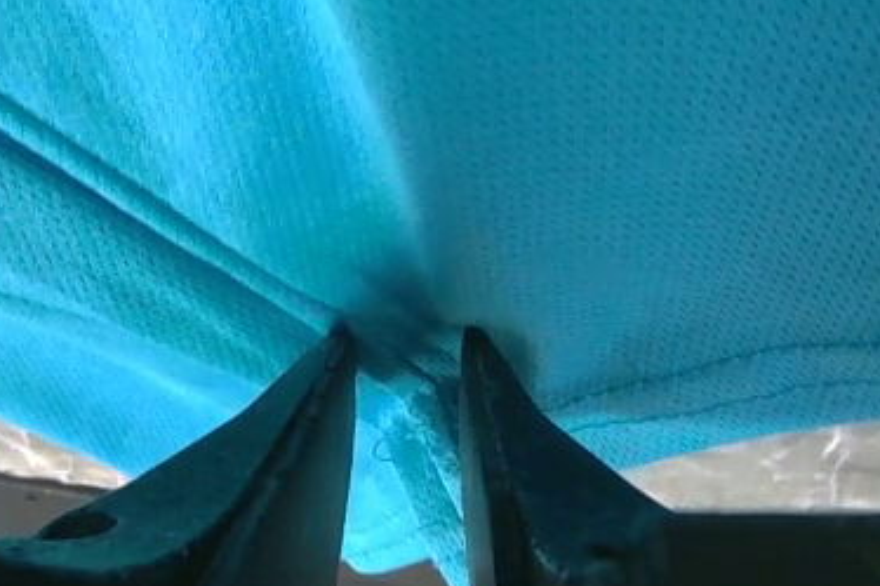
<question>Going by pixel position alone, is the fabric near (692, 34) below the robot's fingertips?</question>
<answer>No.</answer>
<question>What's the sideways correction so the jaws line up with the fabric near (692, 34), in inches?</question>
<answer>About 1.2 in to the right, I think.</answer>
